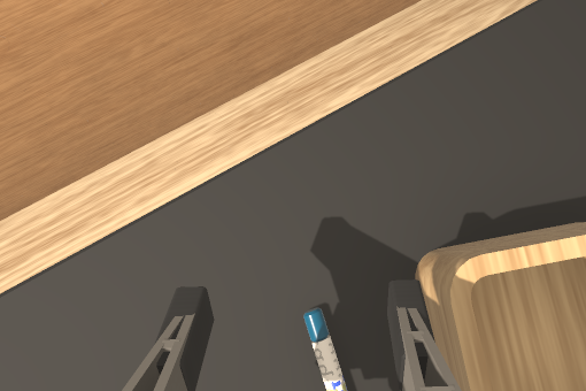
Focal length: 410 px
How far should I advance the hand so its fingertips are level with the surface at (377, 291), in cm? Roughly 4.2 centimeters
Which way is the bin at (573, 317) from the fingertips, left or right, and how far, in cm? 11.2 centimeters to the right
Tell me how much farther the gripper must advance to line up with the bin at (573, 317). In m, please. Roughly 0.032 meters
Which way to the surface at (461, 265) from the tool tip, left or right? Right
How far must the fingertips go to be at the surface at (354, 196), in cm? Roughly 7.4 centimeters
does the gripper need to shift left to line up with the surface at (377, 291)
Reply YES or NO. NO
